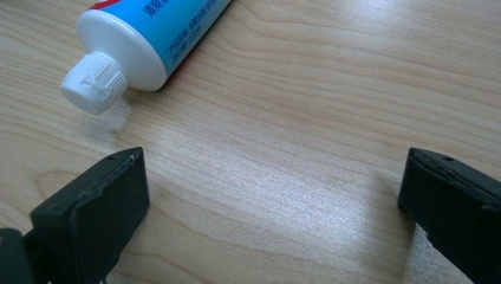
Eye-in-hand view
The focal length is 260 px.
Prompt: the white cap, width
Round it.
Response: 2 cm

